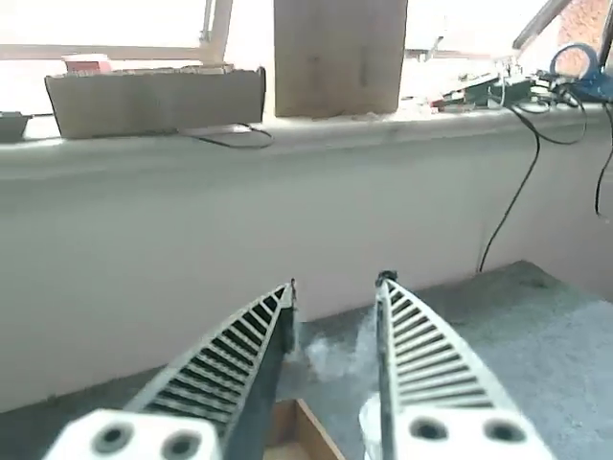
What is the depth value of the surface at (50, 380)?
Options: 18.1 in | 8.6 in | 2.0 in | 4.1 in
18.1 in
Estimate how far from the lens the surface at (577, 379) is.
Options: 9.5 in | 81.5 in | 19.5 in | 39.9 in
19.5 in
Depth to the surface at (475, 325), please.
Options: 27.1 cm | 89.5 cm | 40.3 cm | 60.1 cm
60.1 cm
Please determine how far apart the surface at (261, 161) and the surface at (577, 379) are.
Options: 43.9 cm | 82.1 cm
43.9 cm
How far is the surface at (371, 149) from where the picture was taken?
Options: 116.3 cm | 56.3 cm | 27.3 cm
56.3 cm
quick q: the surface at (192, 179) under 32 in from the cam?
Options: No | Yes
Yes
